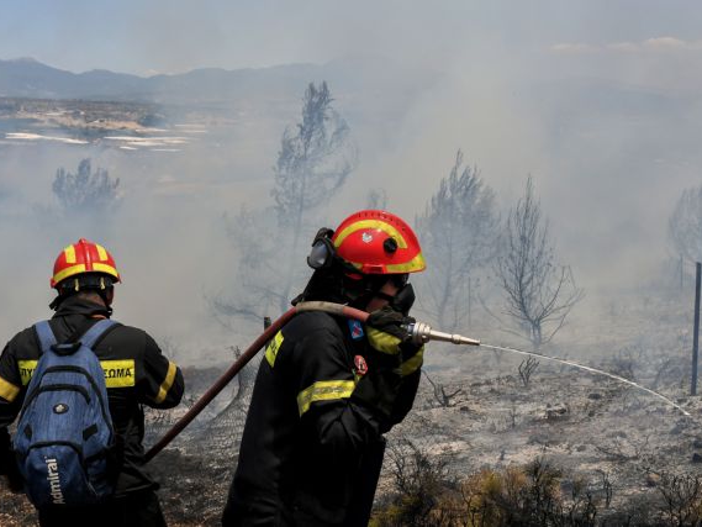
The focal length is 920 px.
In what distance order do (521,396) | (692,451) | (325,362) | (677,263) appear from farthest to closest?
1. (677,263)
2. (521,396)
3. (692,451)
4. (325,362)

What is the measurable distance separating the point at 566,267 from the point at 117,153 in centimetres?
4198

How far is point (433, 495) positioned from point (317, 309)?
17.7 ft

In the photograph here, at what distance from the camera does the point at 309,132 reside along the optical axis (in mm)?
34210

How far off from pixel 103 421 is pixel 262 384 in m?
0.74

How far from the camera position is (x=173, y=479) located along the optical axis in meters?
9.41

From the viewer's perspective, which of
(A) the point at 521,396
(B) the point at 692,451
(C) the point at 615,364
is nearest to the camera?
(B) the point at 692,451

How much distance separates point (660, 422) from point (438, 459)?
11.9ft

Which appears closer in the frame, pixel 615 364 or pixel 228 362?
pixel 615 364

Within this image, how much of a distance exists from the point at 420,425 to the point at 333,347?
10613 mm

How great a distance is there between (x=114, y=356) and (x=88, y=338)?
0.11m

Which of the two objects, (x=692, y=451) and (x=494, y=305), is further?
(x=494, y=305)

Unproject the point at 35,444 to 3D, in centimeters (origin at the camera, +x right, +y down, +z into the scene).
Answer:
(-104, 60, 305)

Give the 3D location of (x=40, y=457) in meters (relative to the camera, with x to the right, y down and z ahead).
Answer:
(-1.02, 0.64, 3.03)

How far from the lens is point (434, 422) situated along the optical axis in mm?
13165

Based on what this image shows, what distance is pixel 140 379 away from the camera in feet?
10.9

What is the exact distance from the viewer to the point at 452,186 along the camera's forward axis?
96.2 ft

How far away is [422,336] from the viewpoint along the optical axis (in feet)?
8.46

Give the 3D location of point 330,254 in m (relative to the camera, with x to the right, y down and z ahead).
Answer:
(-0.06, -0.03, 2.84)

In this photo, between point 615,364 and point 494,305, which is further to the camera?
point 494,305

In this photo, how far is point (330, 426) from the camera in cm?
250

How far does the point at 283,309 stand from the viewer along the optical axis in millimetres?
32314

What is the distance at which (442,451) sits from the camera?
11.5 meters
